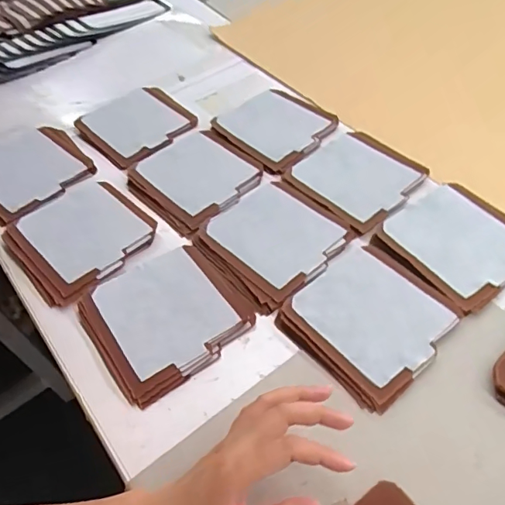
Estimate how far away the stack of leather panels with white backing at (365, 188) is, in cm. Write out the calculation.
Edges: (283, 178), (428, 171)
Physical span ≈ 17.8 cm
Span in pixels = √((428 - 283)² + (178 - 171)²) = 145 px
Focal length ≈ 480 px
Depth = focal length · physical span / span in pixels = 480 · 17.8 / 145 = 58.9 cm
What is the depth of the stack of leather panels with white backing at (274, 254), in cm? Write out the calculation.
Edges: (230, 281), (311, 200)
Physical span ≈ 12.6 cm
Span in pixels = √((311 - 230)² + (281 - 200)²) = 115 px
Depth = focal length · physical span / span in pixels = 480 · 12.6 / 115 = 52.6 cm
